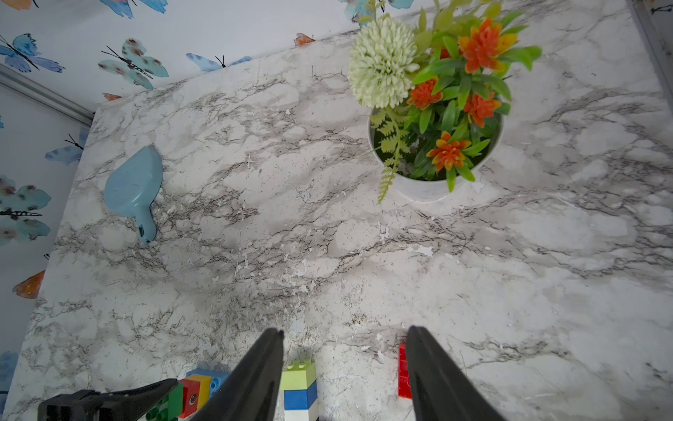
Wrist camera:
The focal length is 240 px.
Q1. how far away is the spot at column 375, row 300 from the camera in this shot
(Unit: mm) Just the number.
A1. 317

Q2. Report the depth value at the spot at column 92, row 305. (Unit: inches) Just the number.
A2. 18.1

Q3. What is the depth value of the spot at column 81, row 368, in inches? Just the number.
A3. 16.9

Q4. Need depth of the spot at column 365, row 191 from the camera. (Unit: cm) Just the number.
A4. 36.1

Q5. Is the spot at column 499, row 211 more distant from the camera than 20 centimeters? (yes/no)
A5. Yes.

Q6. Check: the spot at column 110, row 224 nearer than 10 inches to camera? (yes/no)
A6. No.

